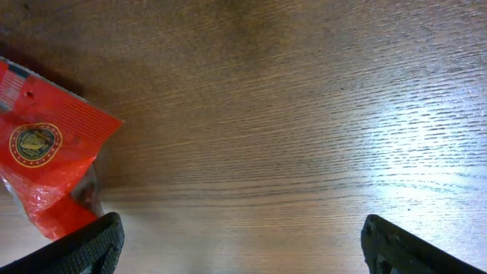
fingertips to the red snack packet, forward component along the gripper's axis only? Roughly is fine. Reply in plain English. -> Ignoring sideways offset, the red snack packet is ahead of the fingertips along the gripper's pointing direction by 0.07 meters.
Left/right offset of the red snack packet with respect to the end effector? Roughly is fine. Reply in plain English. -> Measured left/right from the fingertips, the red snack packet sits 0.11 meters to the left.
